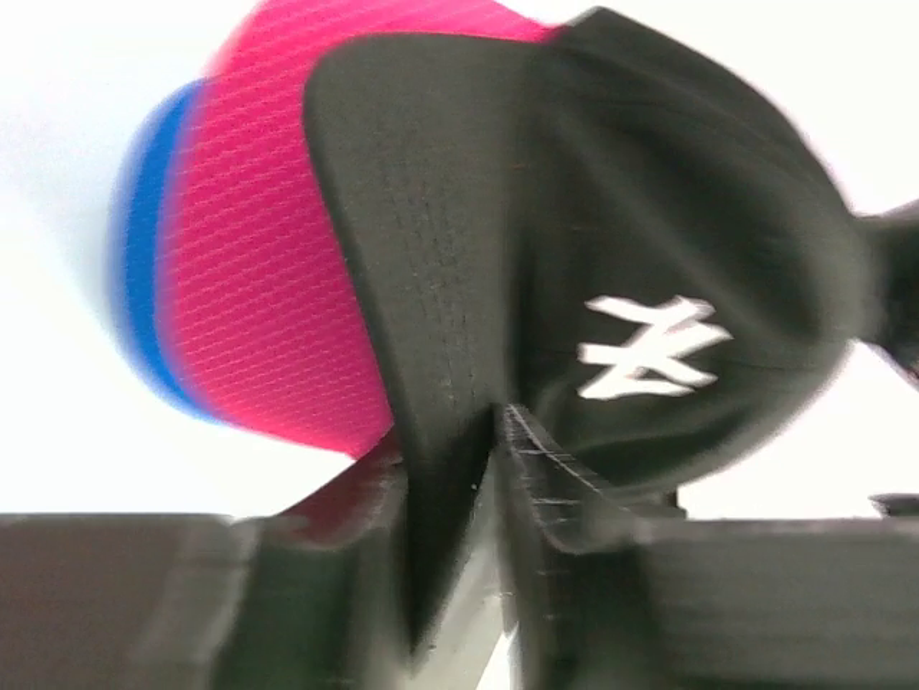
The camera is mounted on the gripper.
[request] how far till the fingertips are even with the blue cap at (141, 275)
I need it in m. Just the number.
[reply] 0.069
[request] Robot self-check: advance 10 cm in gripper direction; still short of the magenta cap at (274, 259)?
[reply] No.
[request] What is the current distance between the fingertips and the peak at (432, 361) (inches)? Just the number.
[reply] 1.1
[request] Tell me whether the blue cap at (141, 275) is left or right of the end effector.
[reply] left
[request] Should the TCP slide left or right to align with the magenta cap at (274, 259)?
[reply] left
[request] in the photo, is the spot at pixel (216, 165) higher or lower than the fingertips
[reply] Higher.
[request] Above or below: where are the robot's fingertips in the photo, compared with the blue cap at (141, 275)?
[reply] Below.
